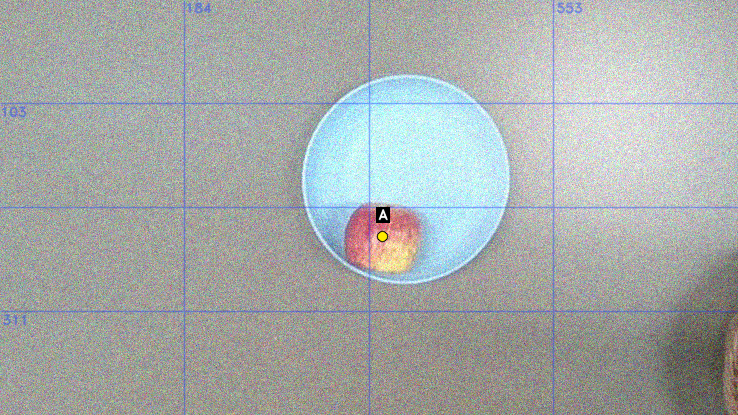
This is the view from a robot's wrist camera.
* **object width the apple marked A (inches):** 2.8
